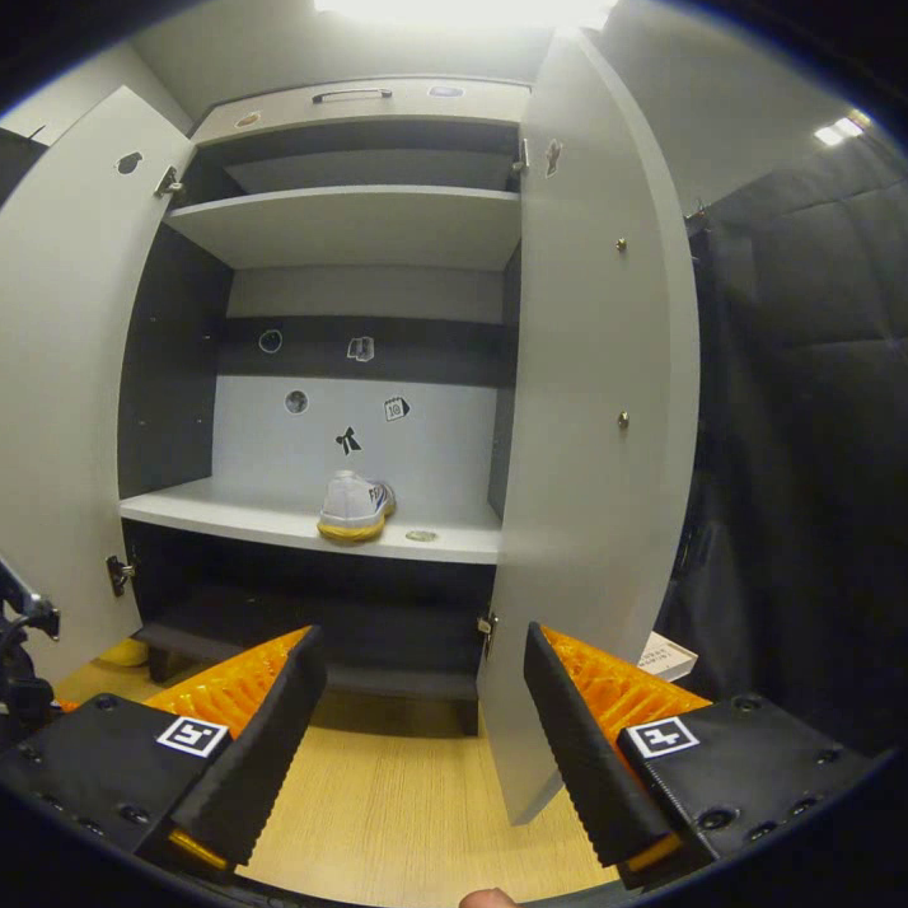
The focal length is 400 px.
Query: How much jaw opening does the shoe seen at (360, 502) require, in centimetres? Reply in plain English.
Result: The shoe seen at (360, 502): about 6.5 cm.
